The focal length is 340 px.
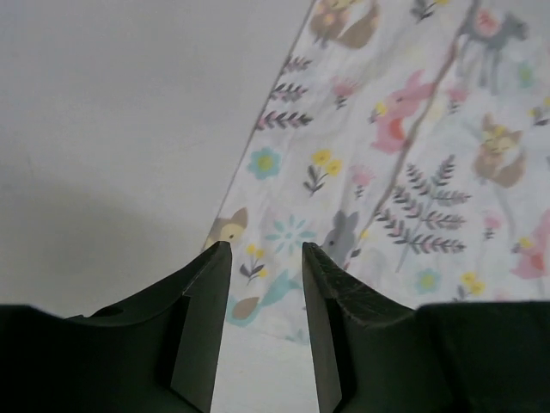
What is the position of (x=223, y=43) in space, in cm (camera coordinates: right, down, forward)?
(-4.3, -13.1, 26.1)

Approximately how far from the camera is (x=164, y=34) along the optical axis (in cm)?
25.4

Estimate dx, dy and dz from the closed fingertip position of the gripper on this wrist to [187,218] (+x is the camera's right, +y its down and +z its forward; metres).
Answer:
(-0.068, -0.011, 0.128)

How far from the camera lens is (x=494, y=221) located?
0.326 meters

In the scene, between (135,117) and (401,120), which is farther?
(401,120)

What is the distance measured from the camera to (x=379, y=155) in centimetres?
29.6

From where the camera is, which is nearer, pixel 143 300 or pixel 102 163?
pixel 143 300

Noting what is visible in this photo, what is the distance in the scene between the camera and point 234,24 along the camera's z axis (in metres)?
0.261

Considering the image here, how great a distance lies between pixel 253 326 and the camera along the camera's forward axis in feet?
0.987

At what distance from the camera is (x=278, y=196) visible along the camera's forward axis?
287 mm

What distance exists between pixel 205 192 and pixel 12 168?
0.472ft

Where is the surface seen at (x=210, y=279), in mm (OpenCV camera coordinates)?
(-21, 22, 108)

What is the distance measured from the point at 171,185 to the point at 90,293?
0.111 m

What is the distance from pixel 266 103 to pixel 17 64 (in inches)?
7.22

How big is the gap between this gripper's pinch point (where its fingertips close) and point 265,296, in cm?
16.0

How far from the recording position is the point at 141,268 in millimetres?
277

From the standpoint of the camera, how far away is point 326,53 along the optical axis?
0.903 feet

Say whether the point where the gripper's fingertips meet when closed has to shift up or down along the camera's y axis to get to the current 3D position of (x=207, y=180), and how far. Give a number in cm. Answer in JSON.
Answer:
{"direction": "up", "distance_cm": 4.2}

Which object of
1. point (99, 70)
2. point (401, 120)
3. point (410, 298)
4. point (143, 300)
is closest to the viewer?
point (143, 300)

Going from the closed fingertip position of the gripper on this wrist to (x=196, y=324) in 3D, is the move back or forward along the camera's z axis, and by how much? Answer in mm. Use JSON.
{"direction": "back", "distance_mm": 60}

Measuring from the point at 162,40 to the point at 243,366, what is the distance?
11.11 inches

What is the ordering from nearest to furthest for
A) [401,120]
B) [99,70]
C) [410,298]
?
[99,70], [401,120], [410,298]

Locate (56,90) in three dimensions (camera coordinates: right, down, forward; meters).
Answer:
(-0.165, -0.090, 0.248)

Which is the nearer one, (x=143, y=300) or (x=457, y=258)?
(x=143, y=300)

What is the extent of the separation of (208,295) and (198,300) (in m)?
0.011

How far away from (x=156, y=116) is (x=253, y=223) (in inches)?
4.51

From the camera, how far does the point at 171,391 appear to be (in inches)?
2.78
